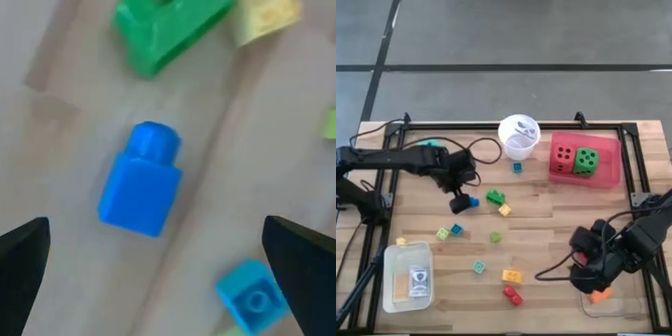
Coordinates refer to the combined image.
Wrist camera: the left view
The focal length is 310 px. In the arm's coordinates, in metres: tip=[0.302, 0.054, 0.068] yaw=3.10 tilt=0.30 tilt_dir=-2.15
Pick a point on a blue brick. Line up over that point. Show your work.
Blue brick: at (141, 191)
Where the gripper would land: (136, 203)
Error right in the picture ~ 0.004 m
Error up in the picture ~ 0.006 m
Picture right, in the arm's axes = (cos(yaw), sin(yaw)) = (cos(3.10), sin(3.10)) = (-0.999, 0.042)
Picture up, in the arm's axes = (-sin(yaw), cos(yaw)) = (-0.042, -0.999)
Move = error right * picture right + error up * picture up = 0.004 * (-0.999, 0.042) + 0.006 * (-0.042, -0.999) = (-0.004, -0.006) m
New position = tip + move = (0.302, 0.054) + (-0.004, -0.006) = (0.298, 0.048) m
Length of the move = sqrt((-0.004)**2 + (-0.006)**2) = 0.007 m
Lined up already (within 0.02 m)? 0.007 < 0.02, so yes
